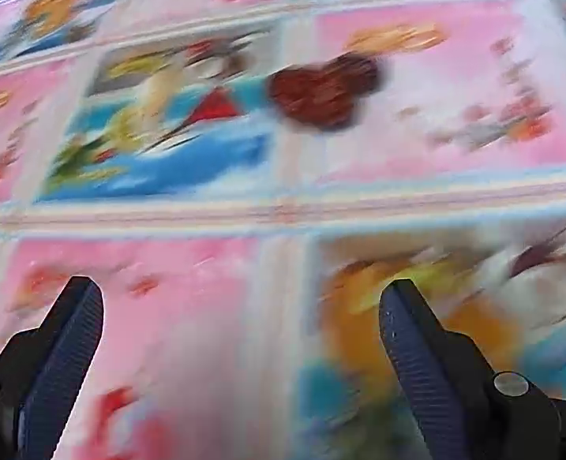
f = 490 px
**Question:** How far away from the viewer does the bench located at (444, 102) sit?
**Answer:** 8.4 inches

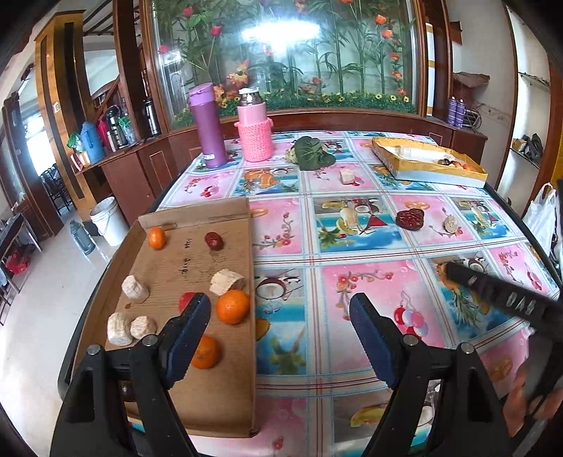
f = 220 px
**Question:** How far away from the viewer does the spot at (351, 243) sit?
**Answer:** 10.9 inches

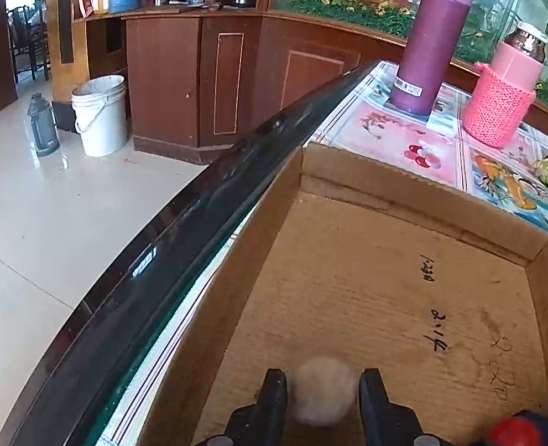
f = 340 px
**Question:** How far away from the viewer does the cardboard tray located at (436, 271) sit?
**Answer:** 7.9 inches

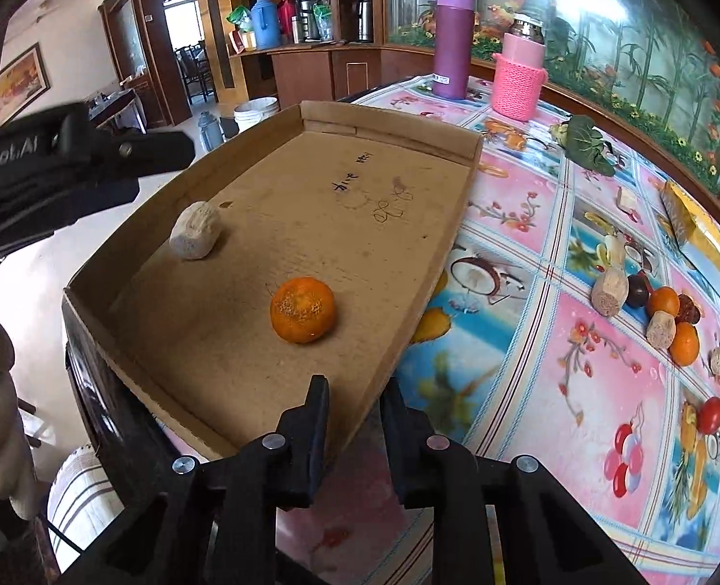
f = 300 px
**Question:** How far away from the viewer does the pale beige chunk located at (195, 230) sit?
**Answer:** 6.6 inches

